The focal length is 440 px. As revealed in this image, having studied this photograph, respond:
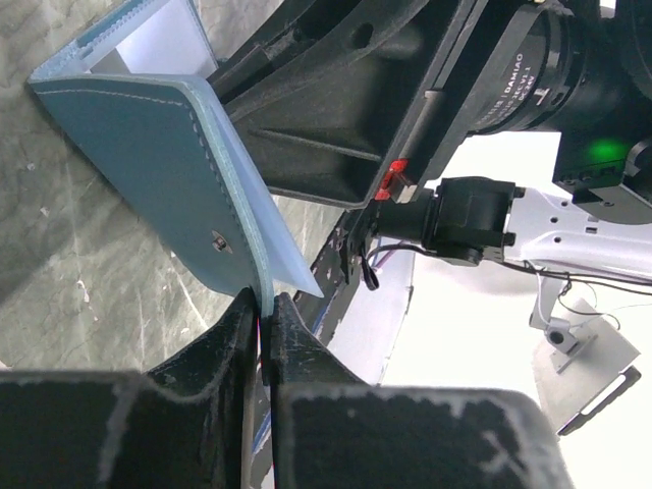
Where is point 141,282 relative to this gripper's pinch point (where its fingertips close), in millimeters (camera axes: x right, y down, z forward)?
(-61, -2, 37)

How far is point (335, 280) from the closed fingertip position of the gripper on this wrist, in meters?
0.30

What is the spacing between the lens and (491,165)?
749 millimetres

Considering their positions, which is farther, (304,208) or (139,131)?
(304,208)

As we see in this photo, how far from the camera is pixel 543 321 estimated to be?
33.92 inches

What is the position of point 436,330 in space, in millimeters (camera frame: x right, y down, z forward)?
(257, 203, 1059)

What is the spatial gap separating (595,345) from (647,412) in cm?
12.0

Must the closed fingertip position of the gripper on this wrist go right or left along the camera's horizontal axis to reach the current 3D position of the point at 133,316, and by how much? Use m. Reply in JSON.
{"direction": "left", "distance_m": 0.064}

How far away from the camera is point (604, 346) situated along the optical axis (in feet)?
2.56

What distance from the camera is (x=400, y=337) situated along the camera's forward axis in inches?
41.69

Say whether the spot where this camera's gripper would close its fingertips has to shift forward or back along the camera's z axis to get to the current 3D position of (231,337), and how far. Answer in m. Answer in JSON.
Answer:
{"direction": "back", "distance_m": 0.049}

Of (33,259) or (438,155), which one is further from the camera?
(438,155)

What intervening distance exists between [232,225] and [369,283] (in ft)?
1.12

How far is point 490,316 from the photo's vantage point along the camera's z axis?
41.40 inches

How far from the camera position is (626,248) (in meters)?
0.40

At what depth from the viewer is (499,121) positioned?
191 mm

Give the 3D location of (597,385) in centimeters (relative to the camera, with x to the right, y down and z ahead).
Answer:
(41.6, 21.8, 71.1)

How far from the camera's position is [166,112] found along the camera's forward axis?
0.11 metres

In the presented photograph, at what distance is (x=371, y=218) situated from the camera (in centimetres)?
48.8

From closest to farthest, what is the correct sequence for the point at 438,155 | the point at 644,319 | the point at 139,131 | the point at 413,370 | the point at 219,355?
the point at 219,355 → the point at 139,131 → the point at 438,155 → the point at 644,319 → the point at 413,370

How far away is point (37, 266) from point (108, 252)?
0.099 feet

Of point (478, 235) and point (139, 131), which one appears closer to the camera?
point (139, 131)

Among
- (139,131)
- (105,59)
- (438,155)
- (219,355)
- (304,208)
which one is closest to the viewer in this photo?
(219,355)

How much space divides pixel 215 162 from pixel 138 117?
0.03 meters

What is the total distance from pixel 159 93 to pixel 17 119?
0.05m

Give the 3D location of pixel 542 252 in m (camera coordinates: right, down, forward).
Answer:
(0.196, 0.007, 0.419)

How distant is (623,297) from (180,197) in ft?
3.07
